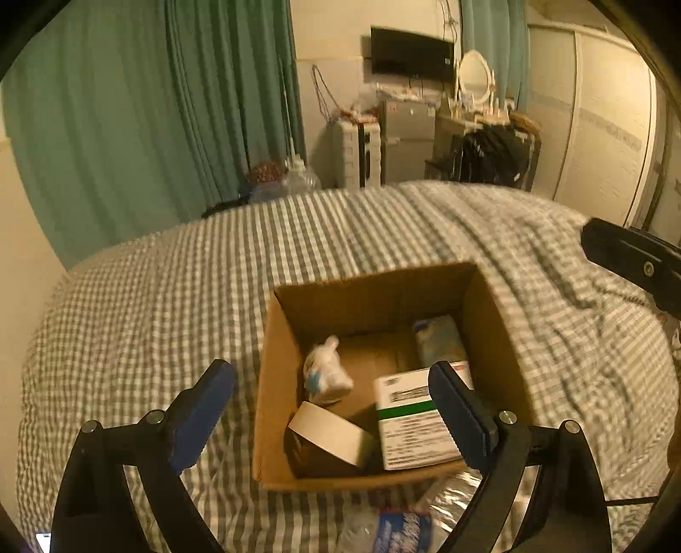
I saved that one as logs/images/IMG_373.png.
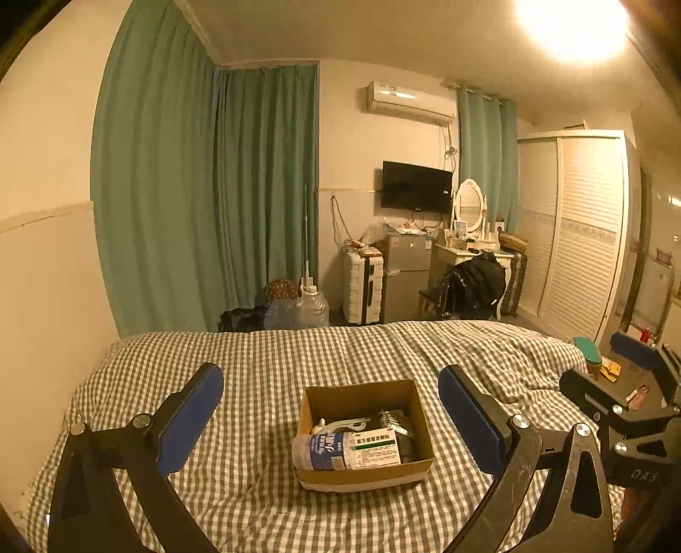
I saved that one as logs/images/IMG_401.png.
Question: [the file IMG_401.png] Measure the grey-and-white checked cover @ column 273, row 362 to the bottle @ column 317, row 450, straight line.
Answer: The grey-and-white checked cover @ column 273, row 362 and the bottle @ column 317, row 450 are 0.404 metres apart.

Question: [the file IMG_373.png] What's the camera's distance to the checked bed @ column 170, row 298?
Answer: The image puts the checked bed @ column 170, row 298 at a depth of 0.405 metres.

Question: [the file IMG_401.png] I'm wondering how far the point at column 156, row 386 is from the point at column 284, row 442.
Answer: Between the point at column 284, row 442 and the point at column 156, row 386, the distance is 0.396 metres.

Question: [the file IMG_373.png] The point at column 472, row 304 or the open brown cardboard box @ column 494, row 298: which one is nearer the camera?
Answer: Of the point at column 472, row 304 and the open brown cardboard box @ column 494, row 298, the lower depth value goes to the open brown cardboard box @ column 494, row 298.

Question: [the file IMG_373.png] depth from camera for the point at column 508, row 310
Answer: The scene depth at the point at column 508, row 310 is 0.318 metres.

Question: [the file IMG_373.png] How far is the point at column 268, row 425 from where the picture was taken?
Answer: From the lens, the point at column 268, row 425 is about 0.187 metres away.

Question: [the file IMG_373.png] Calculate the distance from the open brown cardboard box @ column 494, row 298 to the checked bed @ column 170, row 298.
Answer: The distance of the open brown cardboard box @ column 494, row 298 from the checked bed @ column 170, row 298 is about 0.480 metres.

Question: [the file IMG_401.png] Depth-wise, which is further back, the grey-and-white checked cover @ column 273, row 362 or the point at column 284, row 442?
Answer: Comparing how far the grey-and-white checked cover @ column 273, row 362 and the point at column 284, row 442 are from the camera, the farther is the grey-and-white checked cover @ column 273, row 362.

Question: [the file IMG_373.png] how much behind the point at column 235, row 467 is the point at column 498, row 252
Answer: Compared with the point at column 235, row 467, the point at column 498, row 252 is farther from the lens by 0.156 metres.

